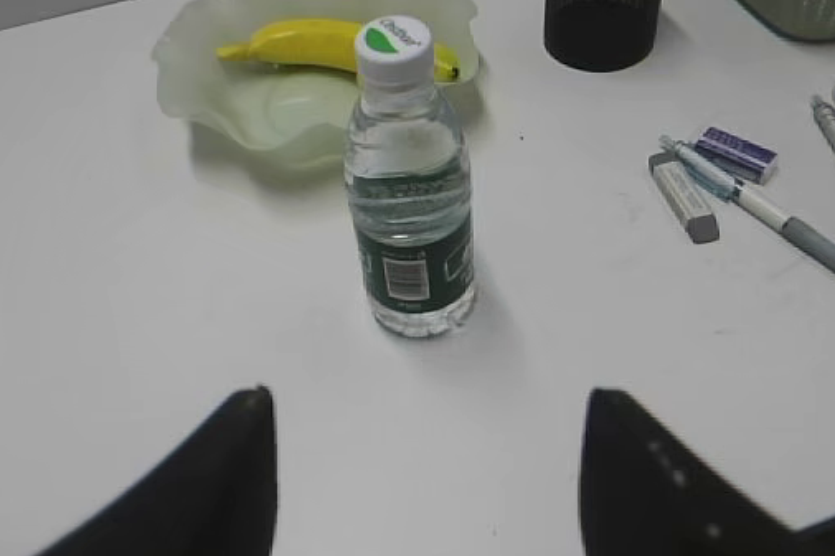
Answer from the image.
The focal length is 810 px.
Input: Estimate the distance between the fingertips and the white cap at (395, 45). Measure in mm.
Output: 219
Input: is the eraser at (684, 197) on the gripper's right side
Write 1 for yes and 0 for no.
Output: 1
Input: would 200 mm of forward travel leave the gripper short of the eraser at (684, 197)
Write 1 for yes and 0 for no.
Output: 1
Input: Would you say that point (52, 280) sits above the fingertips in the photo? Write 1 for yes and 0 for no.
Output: 1
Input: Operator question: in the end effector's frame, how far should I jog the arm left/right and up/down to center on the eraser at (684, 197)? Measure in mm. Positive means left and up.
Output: (-154, -77)
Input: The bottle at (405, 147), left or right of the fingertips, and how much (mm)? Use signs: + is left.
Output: 6
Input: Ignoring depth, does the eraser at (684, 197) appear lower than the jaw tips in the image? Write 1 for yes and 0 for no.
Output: 0
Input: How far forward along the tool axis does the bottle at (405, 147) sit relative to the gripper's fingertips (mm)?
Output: 222
